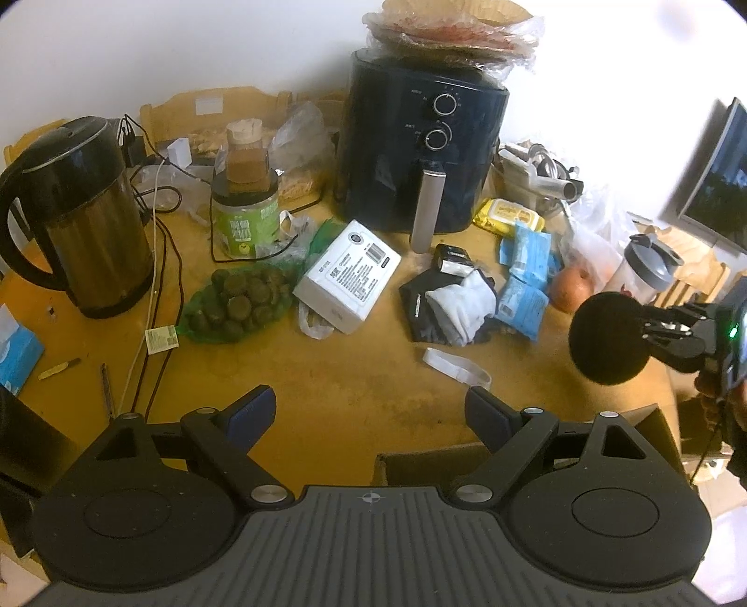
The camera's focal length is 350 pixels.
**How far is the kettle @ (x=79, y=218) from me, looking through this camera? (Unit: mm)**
278 millimetres

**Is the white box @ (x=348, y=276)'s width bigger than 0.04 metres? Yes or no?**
Yes

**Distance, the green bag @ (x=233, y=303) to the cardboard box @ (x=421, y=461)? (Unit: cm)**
28.4 centimetres

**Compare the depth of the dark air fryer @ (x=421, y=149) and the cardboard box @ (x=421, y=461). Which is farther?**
The dark air fryer

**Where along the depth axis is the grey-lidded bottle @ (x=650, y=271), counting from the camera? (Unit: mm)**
346 millimetres

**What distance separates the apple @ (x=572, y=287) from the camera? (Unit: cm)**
47.0 centimetres

